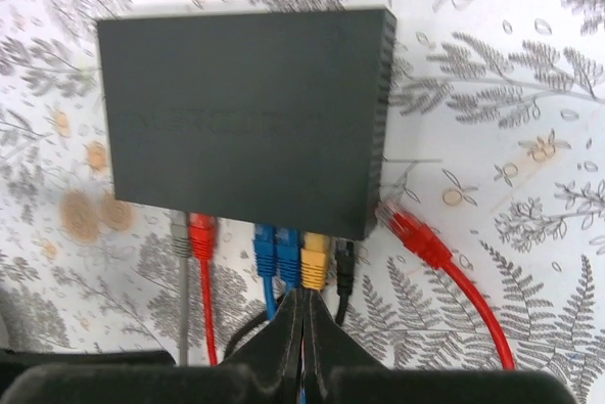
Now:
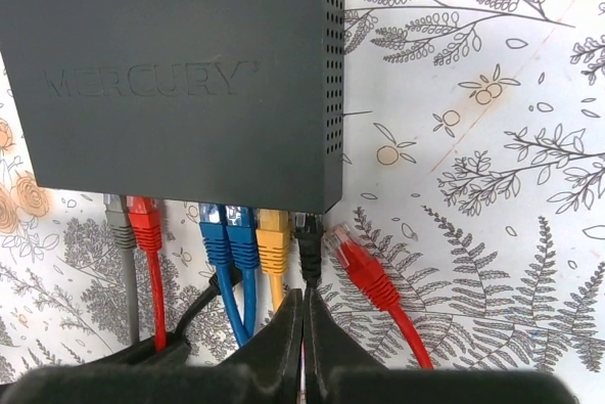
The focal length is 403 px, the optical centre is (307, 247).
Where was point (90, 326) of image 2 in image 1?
[151, 332]
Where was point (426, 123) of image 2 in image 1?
[488, 173]
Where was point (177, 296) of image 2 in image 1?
[242, 308]
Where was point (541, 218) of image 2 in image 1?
[583, 257]
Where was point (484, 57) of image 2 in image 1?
[542, 124]
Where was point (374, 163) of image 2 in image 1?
[440, 202]
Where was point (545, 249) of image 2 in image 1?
[585, 283]
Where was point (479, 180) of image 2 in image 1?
[531, 222]
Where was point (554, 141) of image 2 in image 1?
[597, 194]
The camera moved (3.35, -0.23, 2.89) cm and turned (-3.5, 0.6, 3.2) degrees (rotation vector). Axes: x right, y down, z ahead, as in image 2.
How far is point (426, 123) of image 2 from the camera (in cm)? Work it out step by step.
In image 1: (488, 173)
Lens distortion: small
Corrected for the turn = (488, 173) rotated by (3.5, -0.6, -3.2) degrees = (480, 138)
Shift in x = 480 - 426 = 54 px
Pixels from centre = 480 - 307 = 173 px
Depth = (focal length × move right - pixels from centre × move ahead) / shift = (403 × 3.35 - 173 × 2.89) / 54 = (1350.05 - 499.97) / 54 = 850.08 / 54 = 15.7 cm
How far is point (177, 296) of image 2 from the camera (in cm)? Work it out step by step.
In image 1: (242, 308)
Lens distortion: small
Corrected for the turn = (242, 308) rotated by (3.5, -0.6, -3.2) degrees = (241, 287)
Shift in x = 241 - 177 = 64 px
Pixels from centre = 241 - 307 = -66 px
Depth = (focal length × move right - pixels from centre × move ahead) / shift = (403 × 3.35 - (-66) × 2.89) / 64 = (1350.05 - (-190.74)) / 64 = 1540.79 / 64 = 24.1 cm
